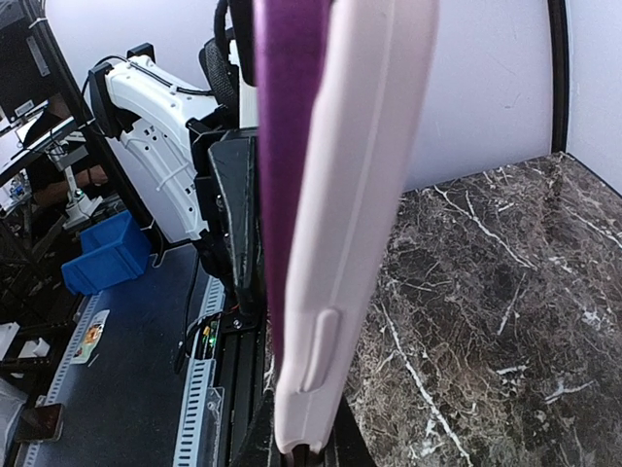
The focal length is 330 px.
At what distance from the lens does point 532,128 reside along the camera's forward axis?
624 millimetres

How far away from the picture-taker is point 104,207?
114.5 cm

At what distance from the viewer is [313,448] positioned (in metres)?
0.07

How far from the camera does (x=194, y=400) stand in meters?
0.42

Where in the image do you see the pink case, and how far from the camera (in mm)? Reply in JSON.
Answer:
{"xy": [342, 224], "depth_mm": 44}

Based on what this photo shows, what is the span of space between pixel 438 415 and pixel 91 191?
134.5 centimetres

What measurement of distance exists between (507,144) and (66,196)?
1510mm

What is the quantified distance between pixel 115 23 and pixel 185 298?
0.55 meters

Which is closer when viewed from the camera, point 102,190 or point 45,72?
point 45,72

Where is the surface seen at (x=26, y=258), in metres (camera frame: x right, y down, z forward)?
(-2.796, 0.244, 2.582)

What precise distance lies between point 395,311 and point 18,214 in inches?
152.01

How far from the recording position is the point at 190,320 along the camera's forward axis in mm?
559

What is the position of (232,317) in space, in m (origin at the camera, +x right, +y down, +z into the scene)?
(-0.113, 0.137, 0.528)

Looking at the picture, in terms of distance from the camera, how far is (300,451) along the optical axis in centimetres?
7.0

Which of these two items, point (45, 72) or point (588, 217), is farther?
point (45, 72)

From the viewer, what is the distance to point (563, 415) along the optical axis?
0.826 ft

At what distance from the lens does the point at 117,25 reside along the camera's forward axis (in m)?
0.48
